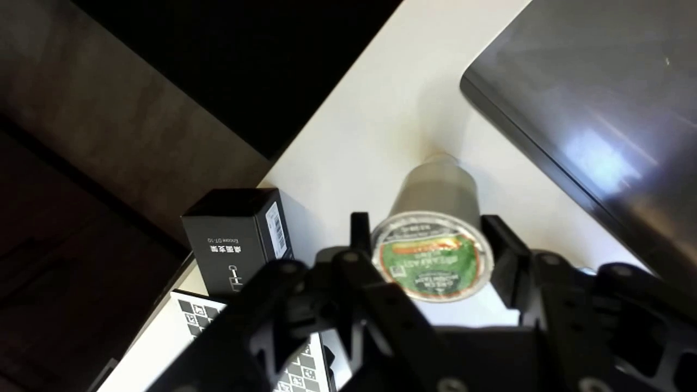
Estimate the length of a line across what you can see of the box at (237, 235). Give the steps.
Actual size ≈ 10.6 cm
Opposite edges: (194, 252), (285, 218)
Size in the image = √((285 - 194)² + (252 - 218)²) = 97 px
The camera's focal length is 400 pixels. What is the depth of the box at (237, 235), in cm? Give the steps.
Depth = focal length · actual size / size in the image = 400 · 10.6 / 97 = 43.7 cm
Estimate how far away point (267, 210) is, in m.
0.43
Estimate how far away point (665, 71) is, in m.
0.33
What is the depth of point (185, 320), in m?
0.50
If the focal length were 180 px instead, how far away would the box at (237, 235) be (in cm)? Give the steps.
Depth = focal length · actual size / size in the image = 180 · 10.6 / 97 = 19.7 cm
